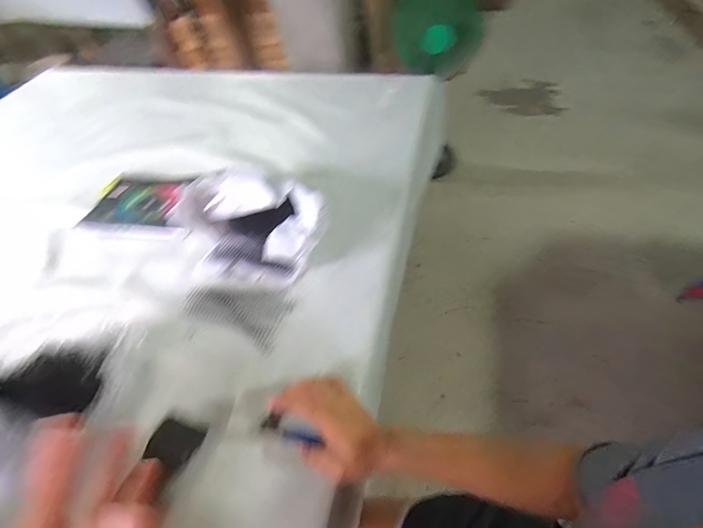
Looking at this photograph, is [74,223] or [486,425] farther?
[486,425]

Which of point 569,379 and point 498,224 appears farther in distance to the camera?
point 498,224

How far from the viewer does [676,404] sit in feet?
3.535

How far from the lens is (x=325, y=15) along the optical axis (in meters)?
1.277

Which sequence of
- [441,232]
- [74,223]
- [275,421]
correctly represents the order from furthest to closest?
1. [441,232]
2. [74,223]
3. [275,421]

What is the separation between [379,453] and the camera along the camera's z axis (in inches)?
14.80

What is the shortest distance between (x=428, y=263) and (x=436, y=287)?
5.28 inches

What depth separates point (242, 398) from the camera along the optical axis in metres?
0.450

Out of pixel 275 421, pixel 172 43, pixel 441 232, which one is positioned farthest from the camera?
pixel 172 43

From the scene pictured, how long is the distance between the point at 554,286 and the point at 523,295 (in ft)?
0.376

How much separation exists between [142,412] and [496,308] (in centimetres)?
115.1

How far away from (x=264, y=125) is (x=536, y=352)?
1104 mm

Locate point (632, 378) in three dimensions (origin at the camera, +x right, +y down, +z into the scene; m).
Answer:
(0.906, 0.367, 1.168)

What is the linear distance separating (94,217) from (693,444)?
841mm

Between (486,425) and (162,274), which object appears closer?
(162,274)

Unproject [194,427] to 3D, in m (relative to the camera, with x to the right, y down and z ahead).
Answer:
(-0.185, 0.192, 0.426)

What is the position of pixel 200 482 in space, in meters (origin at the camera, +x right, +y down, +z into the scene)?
(-0.158, 0.229, 0.380)

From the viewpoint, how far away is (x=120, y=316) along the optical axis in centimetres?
52.4

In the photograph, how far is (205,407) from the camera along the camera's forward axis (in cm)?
44.3

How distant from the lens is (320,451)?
0.354m

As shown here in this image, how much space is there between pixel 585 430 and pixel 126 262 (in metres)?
1.259

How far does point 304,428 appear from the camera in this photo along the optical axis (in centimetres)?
35.7

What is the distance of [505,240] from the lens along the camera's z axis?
1678mm
